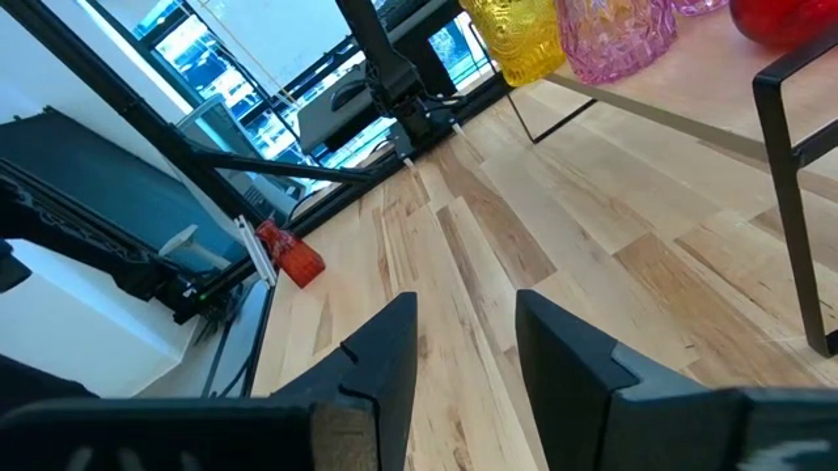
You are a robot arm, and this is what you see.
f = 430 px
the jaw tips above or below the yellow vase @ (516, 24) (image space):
below
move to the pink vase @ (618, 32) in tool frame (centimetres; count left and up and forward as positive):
-10.8, 8.3, 19.7
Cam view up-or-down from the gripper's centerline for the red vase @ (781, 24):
up
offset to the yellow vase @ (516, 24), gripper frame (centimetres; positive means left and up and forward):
-6.0, 9.7, 28.6
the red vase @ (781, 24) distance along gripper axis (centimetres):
12.2
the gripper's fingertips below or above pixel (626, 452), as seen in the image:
above
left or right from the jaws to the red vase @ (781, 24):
right
